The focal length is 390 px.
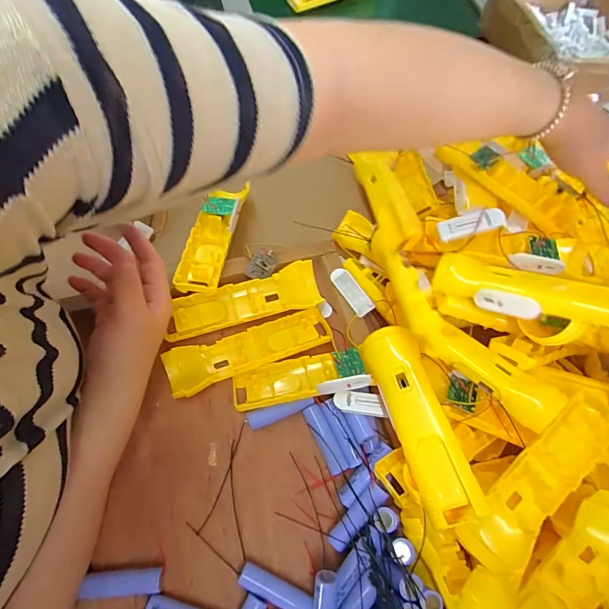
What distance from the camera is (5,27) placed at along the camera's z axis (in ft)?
0.443

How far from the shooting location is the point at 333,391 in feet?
1.191

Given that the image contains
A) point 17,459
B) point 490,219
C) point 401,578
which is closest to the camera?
point 17,459

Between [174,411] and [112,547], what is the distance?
12.2cm

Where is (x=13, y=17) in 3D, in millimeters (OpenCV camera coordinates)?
(-98, -96, 137)

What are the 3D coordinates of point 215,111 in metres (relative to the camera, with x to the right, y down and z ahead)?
(-0.049, -0.106, 0.222)

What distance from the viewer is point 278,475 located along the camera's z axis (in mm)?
358

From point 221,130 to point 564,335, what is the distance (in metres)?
0.302

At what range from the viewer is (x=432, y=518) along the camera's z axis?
0.269 metres

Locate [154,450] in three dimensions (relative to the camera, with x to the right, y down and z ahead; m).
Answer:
(-0.139, 0.136, 0.355)

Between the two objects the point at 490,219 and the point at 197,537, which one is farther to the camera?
the point at 490,219

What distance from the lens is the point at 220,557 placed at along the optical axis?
327mm

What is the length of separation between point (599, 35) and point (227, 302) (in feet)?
2.548

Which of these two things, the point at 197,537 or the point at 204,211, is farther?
the point at 204,211

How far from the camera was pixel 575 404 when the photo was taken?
0.334 m

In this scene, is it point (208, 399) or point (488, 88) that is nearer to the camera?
point (488, 88)

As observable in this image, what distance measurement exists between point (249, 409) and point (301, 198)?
0.333 metres

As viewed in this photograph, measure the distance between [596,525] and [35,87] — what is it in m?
0.439

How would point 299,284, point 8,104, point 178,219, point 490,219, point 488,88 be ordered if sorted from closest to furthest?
point 8,104, point 488,88, point 490,219, point 299,284, point 178,219

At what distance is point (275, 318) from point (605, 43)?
742mm

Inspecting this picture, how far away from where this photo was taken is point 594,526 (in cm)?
30.3

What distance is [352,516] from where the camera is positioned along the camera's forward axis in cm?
32.7

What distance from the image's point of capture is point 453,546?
313 millimetres
